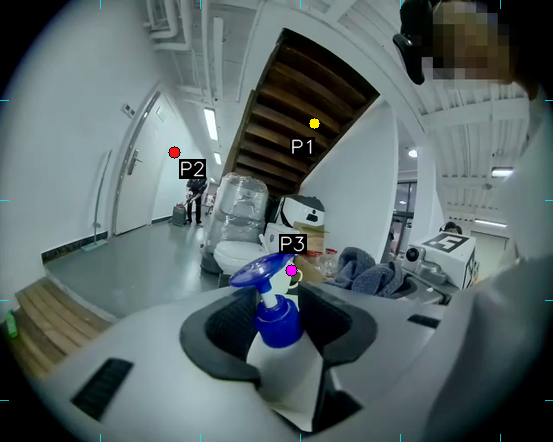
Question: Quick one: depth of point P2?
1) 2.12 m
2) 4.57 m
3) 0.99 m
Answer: 1) 2.12 m

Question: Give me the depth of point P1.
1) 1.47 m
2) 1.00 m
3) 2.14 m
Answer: 1) 1.47 m

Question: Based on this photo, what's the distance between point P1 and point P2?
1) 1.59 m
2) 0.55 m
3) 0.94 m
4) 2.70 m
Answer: 4) 2.70 m

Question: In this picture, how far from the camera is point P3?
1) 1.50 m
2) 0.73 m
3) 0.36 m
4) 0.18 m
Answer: 3) 0.36 m

